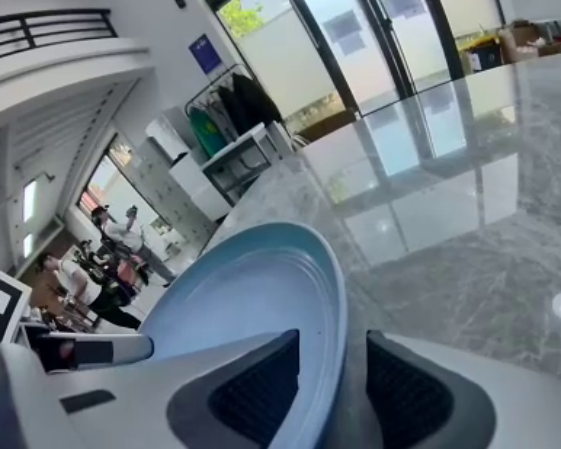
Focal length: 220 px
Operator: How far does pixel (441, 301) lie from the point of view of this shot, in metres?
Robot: 0.098 metres.
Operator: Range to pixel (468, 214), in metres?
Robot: 0.123 metres.
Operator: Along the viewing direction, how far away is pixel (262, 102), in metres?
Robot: 2.273 metres.
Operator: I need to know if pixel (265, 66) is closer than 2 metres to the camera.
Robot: Nope.
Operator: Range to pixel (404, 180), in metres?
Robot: 0.200 metres.
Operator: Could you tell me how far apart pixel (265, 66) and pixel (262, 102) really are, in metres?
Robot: 0.793 metres.
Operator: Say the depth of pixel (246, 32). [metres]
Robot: 2.366 metres.
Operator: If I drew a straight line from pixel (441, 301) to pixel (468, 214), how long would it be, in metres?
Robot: 0.075 metres.
